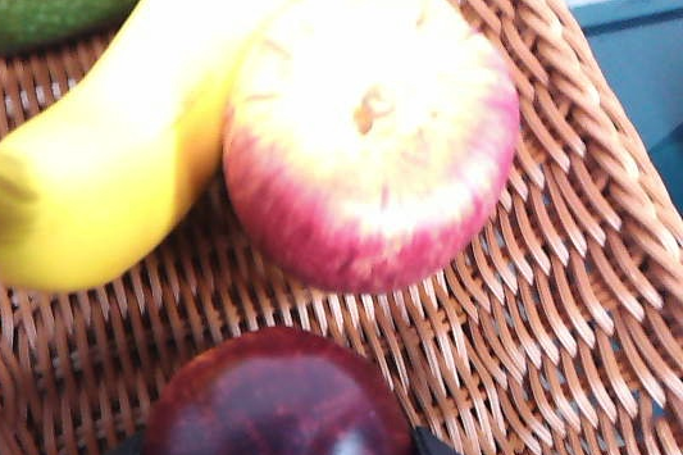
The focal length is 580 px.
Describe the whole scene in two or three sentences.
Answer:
A yellow banana and a pinkish-red apple lie side by side on a brown woven surface, with a shiny dark red round object below them at the bottom edge. Part of something green shows in the top left corner, and a blue-grey area is visible beyond the weave on the right. Bright light washes out parts of the banana and the apple.
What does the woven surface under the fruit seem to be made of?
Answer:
Wicker or a similar woven material
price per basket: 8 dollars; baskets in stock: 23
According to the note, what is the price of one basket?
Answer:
One basket costs 8 dollars.
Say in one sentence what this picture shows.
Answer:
The picture shows a close view of a banana, a red and pale apple and a dark red round object on a brown woven surface.
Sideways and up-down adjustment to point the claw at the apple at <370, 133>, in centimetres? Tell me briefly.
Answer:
Translate 1.8cm right and 6.2cm up.
